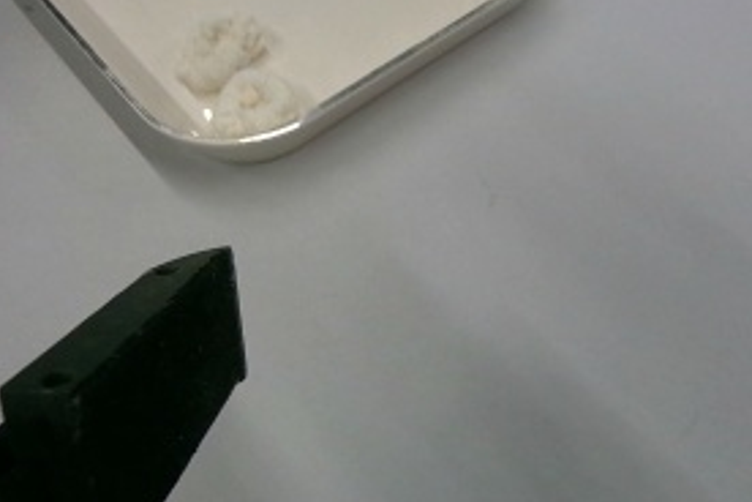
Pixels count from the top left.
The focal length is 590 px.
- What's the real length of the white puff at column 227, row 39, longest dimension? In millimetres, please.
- ~28 millimetres
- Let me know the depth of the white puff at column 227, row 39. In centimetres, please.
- ~17.6 centimetres
